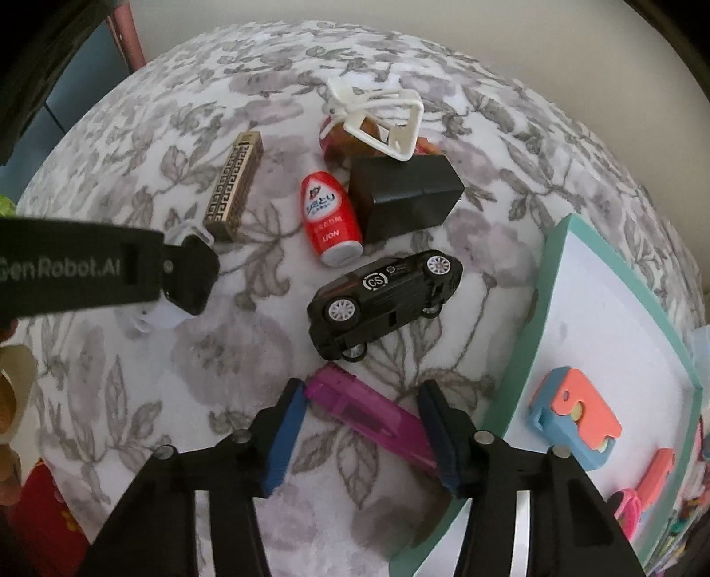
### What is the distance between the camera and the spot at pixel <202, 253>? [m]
0.117 m

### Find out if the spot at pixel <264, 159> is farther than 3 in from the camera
Yes

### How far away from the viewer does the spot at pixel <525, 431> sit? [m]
0.119 m

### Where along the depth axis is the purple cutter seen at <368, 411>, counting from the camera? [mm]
114 mm

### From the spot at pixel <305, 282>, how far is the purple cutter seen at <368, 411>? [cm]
7.2 cm

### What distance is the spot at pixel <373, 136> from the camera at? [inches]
5.3 in

